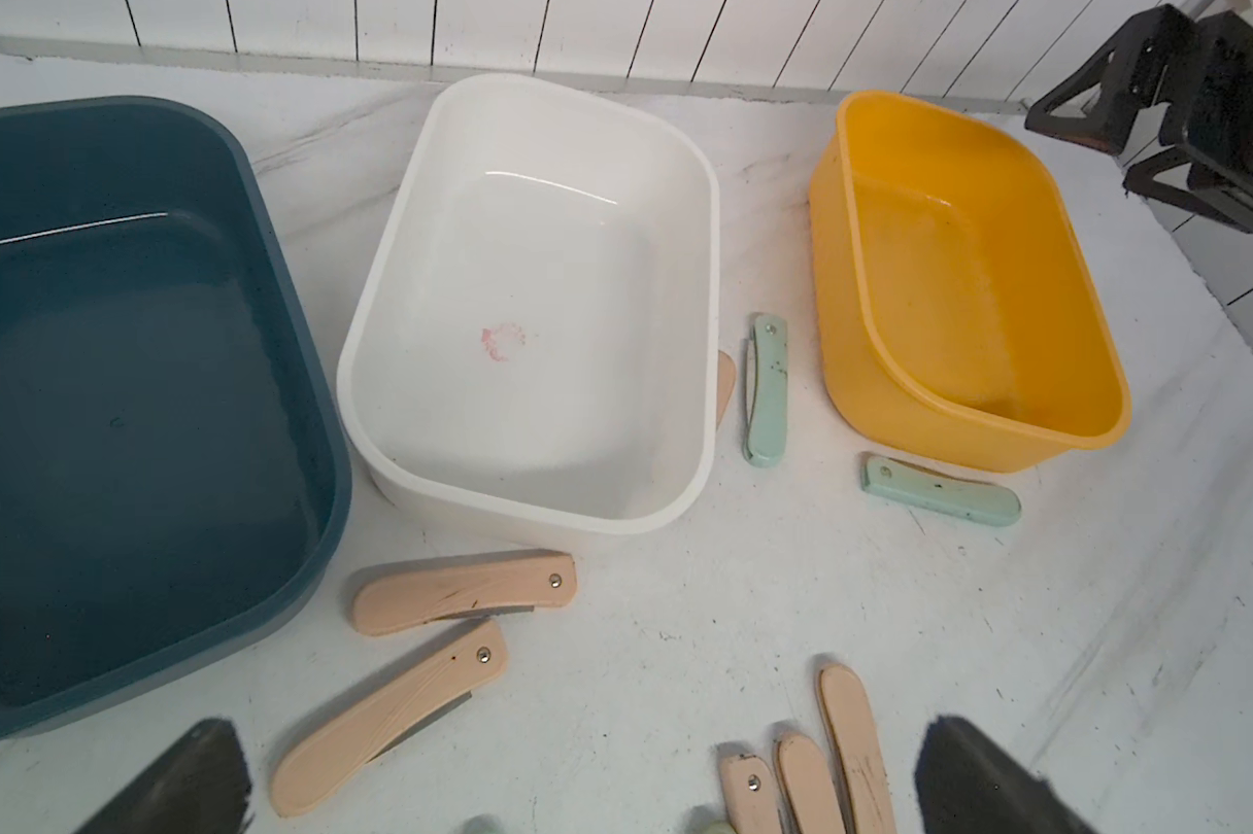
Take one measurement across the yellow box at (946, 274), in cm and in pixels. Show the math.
Physical size: about 24.9 cm
Edge pixels: (897, 95), (1000, 471)
Size in the image = sqrt((1000 - 897)^2 + (471 - 95)^2) = 390 px
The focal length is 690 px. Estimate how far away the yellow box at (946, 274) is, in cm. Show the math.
Distance = focal length * physical size / size in the image = 690 * 24.9 / 390 = 44.1 cm
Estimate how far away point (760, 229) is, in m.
0.470
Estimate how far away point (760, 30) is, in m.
0.553
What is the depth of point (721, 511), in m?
0.359
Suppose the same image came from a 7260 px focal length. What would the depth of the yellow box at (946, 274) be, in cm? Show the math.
Distance = focal length * physical size / size in the image = 7260 * 24.9 / 390 = 463.5 cm
